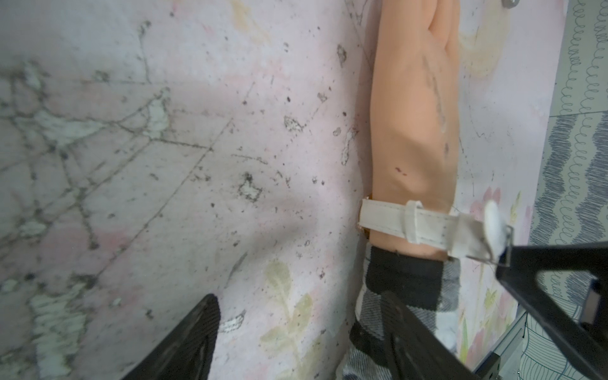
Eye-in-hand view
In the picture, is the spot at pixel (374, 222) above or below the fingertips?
above
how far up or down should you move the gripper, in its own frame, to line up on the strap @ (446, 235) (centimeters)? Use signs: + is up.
2.0
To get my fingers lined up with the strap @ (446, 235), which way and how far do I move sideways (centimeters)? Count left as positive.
-7.3
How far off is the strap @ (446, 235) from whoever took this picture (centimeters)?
10.5
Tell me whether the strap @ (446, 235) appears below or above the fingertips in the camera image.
above
